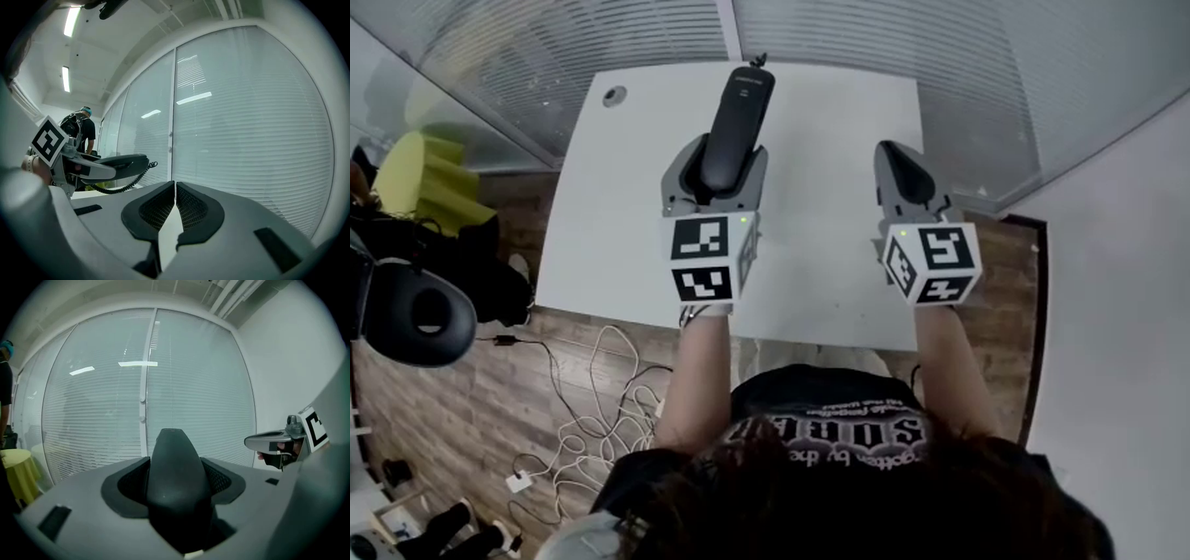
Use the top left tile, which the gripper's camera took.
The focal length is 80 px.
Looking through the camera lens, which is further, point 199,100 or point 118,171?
point 199,100

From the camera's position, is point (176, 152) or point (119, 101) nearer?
point (176, 152)

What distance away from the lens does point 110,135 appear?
1.45 m

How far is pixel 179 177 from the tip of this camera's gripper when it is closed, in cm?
41.7

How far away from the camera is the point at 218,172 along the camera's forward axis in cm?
36.7

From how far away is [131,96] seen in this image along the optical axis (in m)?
1.12

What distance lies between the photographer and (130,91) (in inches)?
46.49

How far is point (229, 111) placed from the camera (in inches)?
14.81

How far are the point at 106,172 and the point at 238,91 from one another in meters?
0.63

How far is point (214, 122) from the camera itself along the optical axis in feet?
1.36

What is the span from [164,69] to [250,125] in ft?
3.15

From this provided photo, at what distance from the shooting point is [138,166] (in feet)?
0.69

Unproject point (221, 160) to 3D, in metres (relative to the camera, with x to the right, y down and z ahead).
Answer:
(0.222, 0.102, 0.370)

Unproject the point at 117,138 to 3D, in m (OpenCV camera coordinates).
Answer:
(-0.918, -0.016, 1.154)

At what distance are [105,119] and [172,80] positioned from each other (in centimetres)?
298.1

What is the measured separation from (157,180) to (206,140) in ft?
1.47

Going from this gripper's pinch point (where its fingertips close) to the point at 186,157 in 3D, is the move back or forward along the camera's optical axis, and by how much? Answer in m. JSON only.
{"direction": "forward", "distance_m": 0.369}

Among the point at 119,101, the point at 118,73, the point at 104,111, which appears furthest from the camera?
the point at 104,111

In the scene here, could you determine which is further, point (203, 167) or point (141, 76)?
point (141, 76)

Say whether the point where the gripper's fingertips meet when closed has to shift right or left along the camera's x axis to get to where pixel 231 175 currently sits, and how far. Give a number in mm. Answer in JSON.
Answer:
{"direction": "right", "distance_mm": 271}

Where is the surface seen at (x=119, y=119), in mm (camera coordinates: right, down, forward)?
(-968, -347, 1240)

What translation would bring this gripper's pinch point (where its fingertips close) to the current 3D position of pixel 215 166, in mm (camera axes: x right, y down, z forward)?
(206, 81, 273)

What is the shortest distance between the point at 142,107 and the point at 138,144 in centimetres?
40.4

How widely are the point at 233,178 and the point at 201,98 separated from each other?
47.6 centimetres

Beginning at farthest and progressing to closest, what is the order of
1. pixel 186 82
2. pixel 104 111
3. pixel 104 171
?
pixel 104 111 → pixel 186 82 → pixel 104 171

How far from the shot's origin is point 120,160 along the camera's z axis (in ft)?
0.58

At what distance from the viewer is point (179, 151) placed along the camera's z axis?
0.51 metres
